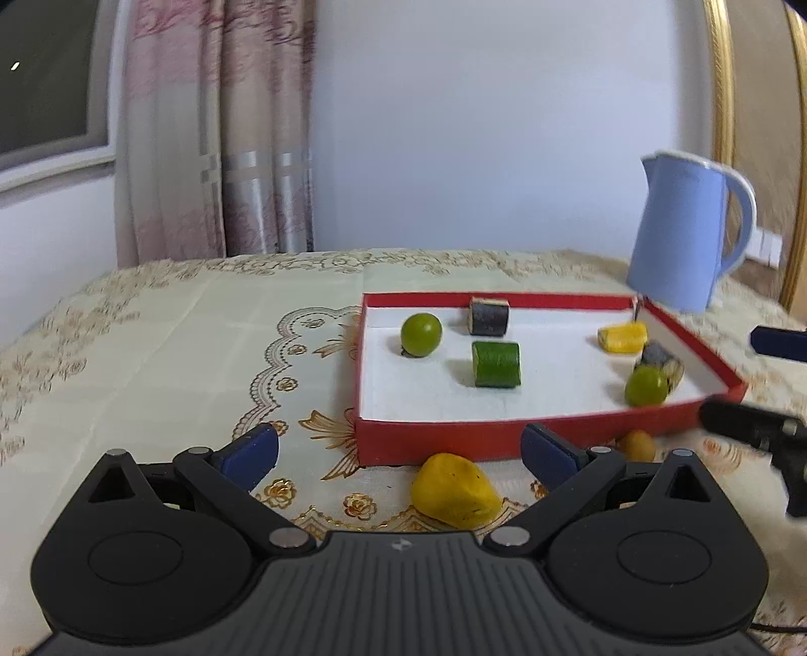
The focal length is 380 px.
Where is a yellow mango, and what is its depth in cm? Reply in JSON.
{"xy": [452, 490], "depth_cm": 16.6}
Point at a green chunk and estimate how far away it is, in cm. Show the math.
Position in the image: (497, 361)
Endpoints: (496, 341), (496, 387)
Size in the image = 387 - 341 = 46 px
Physical size ≈ 3.2 cm
Distance from the camera = focal length × physical size / size in the image = 380 × 3.2 / 46 = 26.4 cm
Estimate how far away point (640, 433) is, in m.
0.195
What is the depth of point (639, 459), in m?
0.187
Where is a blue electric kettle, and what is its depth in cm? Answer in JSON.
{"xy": [676, 263], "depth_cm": 43.4}
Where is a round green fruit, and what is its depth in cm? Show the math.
Position in the image: (421, 331)
Endpoints: (421, 313), (421, 357)
Size in the image = 357 - 313 = 44 px
Physical size ≈ 3.5 cm
Distance from the camera = focal length × physical size / size in the image = 380 × 3.5 / 44 = 30.2 cm
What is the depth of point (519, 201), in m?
1.053
